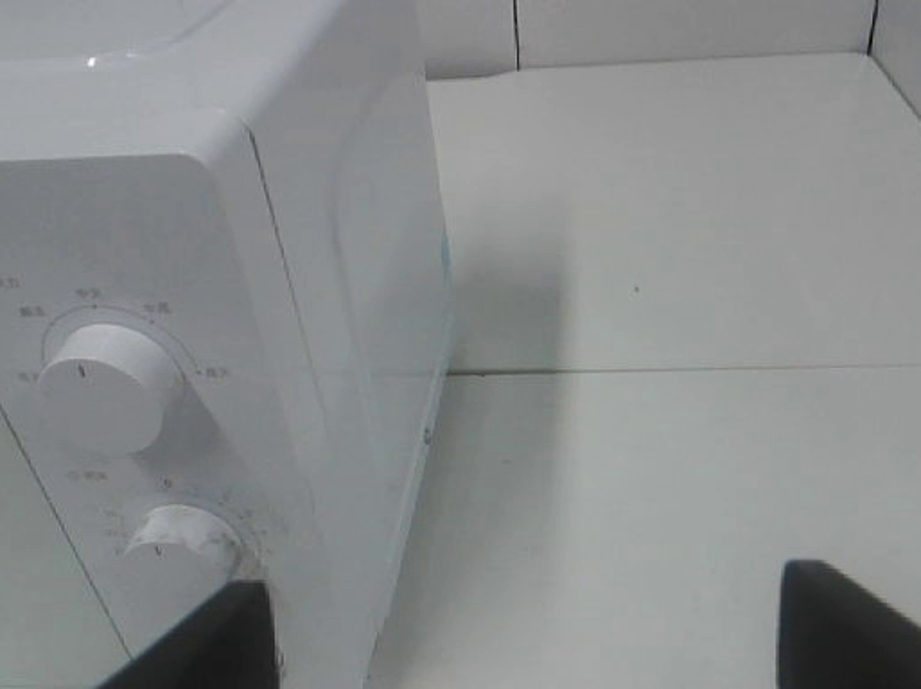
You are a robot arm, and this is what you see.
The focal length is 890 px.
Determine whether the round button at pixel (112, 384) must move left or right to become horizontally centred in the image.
Right
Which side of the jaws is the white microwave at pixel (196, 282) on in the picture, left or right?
Left
